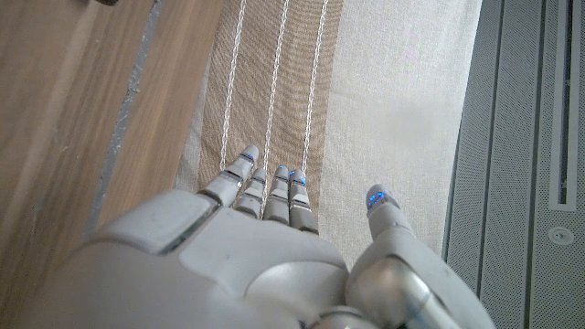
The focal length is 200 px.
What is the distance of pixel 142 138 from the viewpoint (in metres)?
0.274

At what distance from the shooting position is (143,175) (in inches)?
11.92

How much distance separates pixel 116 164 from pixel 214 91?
32.1cm

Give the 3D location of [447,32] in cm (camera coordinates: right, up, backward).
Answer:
(50.5, 42.9, -68.2)

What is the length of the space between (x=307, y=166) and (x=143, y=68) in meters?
0.394

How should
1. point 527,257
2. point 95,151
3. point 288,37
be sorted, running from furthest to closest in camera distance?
point 527,257, point 288,37, point 95,151

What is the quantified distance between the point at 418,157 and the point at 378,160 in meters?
0.144

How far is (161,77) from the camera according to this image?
0.288m

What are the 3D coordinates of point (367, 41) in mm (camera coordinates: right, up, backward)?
(215, 360, -611)

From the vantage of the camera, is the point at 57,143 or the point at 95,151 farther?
the point at 95,151

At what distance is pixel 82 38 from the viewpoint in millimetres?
153

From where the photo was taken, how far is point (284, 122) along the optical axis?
54.5 centimetres

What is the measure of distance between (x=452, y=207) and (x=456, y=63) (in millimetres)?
830

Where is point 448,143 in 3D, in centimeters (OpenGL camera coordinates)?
(50.7, 8.9, -68.1)

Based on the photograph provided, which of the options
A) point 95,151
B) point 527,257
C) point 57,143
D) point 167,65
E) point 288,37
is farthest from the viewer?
point 527,257

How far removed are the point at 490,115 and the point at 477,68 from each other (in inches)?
10.81

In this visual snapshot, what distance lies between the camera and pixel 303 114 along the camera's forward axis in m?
0.558

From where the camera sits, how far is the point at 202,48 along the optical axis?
436 millimetres

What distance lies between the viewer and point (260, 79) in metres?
0.531

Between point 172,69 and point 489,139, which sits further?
point 489,139

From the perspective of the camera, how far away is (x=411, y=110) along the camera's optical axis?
649 mm

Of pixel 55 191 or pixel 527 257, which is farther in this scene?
pixel 527 257

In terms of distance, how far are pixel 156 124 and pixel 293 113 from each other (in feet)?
1.072
